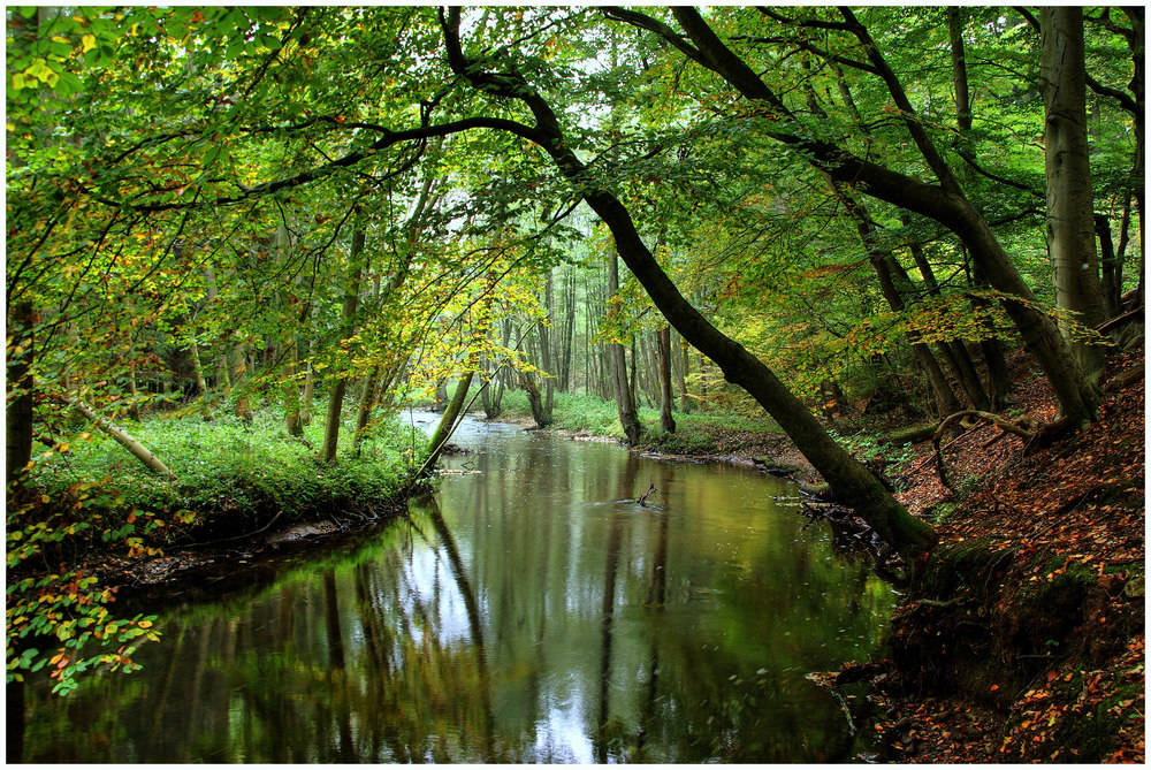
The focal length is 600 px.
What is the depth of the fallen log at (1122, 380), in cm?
585.9
